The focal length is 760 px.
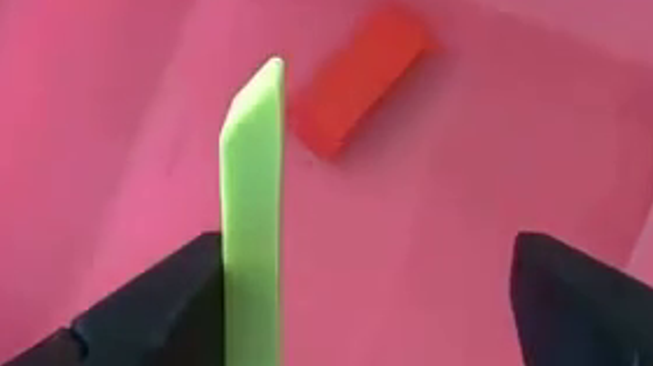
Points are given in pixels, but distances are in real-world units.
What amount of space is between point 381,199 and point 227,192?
14.0 centimetres

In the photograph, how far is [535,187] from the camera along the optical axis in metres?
0.227

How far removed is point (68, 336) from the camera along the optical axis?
0.240 ft

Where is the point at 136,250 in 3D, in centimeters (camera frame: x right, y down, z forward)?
(-5.9, 2.1, 23.6)

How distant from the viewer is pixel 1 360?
9.29 inches

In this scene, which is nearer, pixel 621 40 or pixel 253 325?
pixel 253 325

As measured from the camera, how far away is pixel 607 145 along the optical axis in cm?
22.6

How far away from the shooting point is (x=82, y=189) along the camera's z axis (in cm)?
23.9

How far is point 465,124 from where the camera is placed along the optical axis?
0.231m

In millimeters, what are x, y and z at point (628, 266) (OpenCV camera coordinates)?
(88, 24, 222)

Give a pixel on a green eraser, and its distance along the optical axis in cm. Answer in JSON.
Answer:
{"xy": [250, 250], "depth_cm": 9.6}

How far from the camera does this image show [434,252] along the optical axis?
0.228 meters

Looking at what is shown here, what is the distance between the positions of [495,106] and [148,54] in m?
0.111

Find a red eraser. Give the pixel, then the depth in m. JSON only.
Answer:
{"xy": [355, 82], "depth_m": 0.227}

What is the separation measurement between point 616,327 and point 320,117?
15.5 centimetres

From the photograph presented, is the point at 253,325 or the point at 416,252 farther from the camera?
the point at 416,252

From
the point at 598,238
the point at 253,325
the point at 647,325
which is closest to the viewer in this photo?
the point at 647,325

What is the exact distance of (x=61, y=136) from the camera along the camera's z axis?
242 millimetres

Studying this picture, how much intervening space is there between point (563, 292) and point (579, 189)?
143mm
